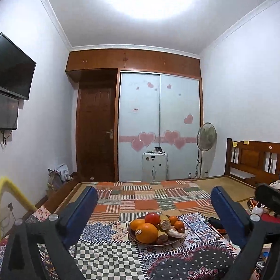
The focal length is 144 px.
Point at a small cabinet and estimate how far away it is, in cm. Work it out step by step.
Pixel: (154, 166)
Edges: (141, 164), (167, 164)
Apparent size = 167 - 141 = 26 px
Actual size ~ 36.0 cm
Distance from the camera = focal length * actual size / apparent size = 144 * 36.0 / 26 = 199.4 cm
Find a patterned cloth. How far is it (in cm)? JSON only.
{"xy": [107, 260], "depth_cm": 28.8}
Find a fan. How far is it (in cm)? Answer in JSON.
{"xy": [205, 136], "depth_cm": 199.7}
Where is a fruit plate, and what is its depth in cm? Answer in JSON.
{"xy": [179, 239], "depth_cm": 36.8}
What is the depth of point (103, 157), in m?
2.812
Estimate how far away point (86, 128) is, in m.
2.715
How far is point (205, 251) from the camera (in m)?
0.327
